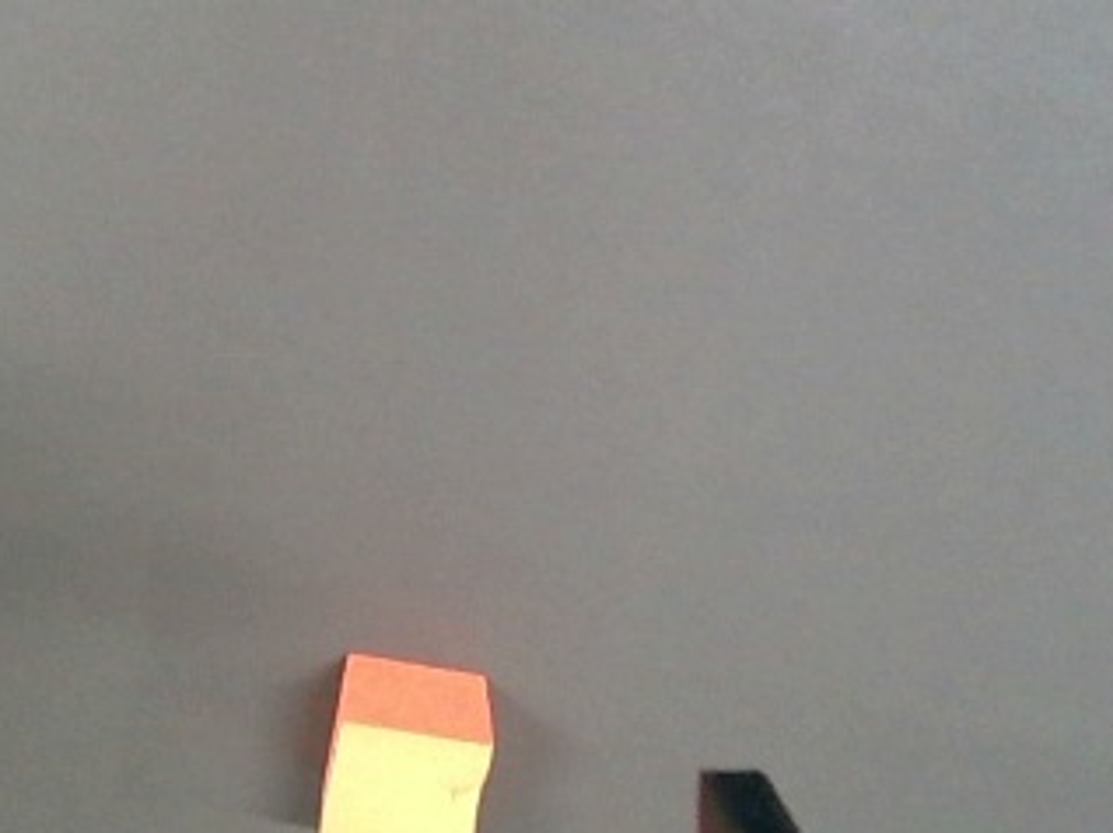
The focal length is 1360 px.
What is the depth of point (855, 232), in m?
0.537
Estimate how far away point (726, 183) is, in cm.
53.4
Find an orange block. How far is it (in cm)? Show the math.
Position in the image: (411, 740)
Edges: (329, 756), (481, 782)
Span in pixels = √((481 - 329)² + (782 - 756)²) = 154 px
True span ≈ 5.9 cm
Depth = focal length × true span / span in pixels = 1360 × 5.9 / 154 = 52.1 cm
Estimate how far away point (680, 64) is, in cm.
52.5
